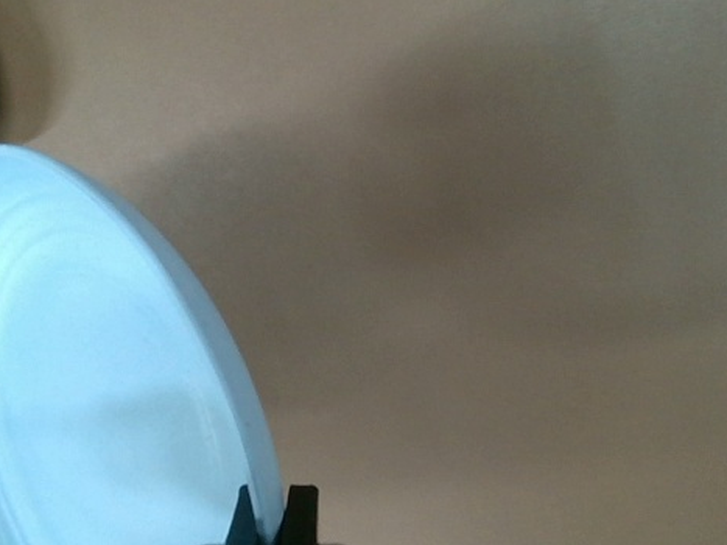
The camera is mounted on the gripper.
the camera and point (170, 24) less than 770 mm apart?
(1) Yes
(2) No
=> (1) Yes
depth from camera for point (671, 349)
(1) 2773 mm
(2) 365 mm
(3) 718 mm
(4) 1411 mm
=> (2) 365 mm
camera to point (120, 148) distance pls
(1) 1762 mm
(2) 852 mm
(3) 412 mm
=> (3) 412 mm
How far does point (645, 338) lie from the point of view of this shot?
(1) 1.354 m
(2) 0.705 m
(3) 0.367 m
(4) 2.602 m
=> (3) 0.367 m
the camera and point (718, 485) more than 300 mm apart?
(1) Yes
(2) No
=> (1) Yes
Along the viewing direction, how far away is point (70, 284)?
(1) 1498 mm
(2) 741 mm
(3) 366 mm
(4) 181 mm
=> (4) 181 mm
